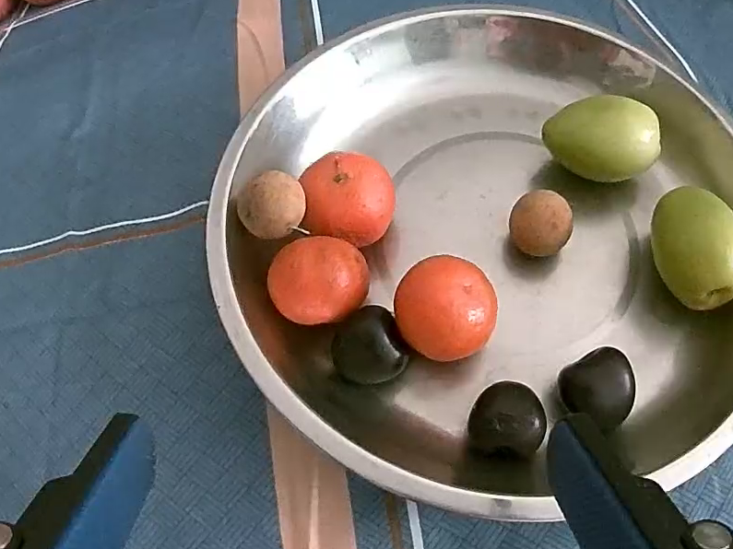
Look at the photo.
How wide does the orange fruit at 443,298 measure in m?
0.034 meters
Straight-line distance, the orange fruit at 443,298 to the small brown fruit at 541,220 in m?
0.055 meters
How far away does the orange fruit at 443,298 sit from the point where this was shot in m?
0.181 meters
